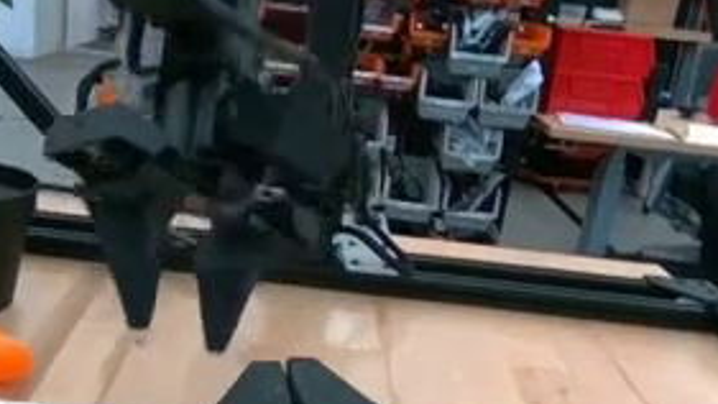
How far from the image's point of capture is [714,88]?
2470 mm

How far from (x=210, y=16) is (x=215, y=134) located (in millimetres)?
59

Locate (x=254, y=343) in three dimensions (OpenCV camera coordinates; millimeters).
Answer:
(-83, 110, 629)

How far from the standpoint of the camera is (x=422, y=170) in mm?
2286

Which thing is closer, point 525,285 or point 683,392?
point 683,392

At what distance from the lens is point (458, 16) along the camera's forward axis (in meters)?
2.139

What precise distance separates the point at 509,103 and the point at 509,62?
0.326 ft

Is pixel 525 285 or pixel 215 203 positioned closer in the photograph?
pixel 215 203

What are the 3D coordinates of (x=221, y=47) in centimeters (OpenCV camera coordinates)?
(-7.3, -8.0, 42.4)

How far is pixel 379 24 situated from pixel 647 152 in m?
0.719

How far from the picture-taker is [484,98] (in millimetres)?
2165

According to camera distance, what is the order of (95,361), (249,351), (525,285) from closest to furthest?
(95,361)
(249,351)
(525,285)

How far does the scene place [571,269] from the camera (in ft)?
2.773

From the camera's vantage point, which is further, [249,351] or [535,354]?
[535,354]

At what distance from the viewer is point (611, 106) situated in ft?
7.707

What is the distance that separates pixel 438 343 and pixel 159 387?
239 mm

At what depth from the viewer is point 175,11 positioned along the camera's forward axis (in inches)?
16.06

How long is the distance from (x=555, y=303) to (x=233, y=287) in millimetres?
387

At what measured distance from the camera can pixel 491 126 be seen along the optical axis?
215.7 centimetres

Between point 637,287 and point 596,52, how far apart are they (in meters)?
1.606

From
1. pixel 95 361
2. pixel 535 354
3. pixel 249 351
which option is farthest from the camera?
pixel 535 354

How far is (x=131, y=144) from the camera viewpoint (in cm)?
37.8

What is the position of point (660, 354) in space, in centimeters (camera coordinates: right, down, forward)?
(23.7, 12.5, 71.4)
